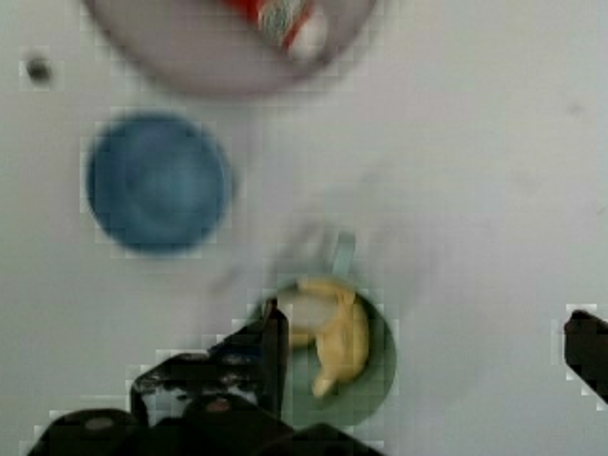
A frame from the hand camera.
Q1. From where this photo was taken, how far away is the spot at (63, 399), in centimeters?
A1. about 46.0 cm

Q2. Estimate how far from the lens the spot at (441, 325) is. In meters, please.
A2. about 0.461 m

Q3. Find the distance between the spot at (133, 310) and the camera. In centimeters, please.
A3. about 46.0 cm

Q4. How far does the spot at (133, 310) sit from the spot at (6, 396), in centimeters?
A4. about 12.0 cm

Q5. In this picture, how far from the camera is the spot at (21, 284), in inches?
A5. about 18.3 in

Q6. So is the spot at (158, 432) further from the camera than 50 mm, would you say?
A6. yep

